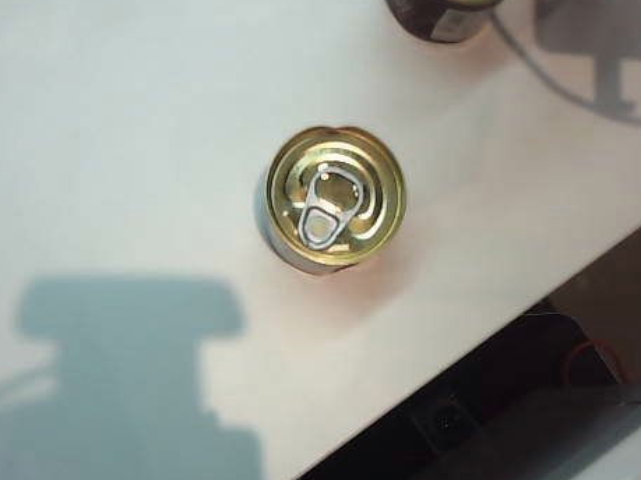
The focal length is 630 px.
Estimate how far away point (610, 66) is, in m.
0.30
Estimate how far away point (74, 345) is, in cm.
26.2
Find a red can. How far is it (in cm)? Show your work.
Pixel: (330, 200)
Opposite edges: (280, 149), (379, 248)
Size in the image = √((379 - 280)² + (248 - 149)²) = 140 px
Actual size ≈ 5.3 cm
Distance from the camera = focal length · actual size / size in the image = 630 · 5.3 / 140 = 23.9 cm
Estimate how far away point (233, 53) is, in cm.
27.6
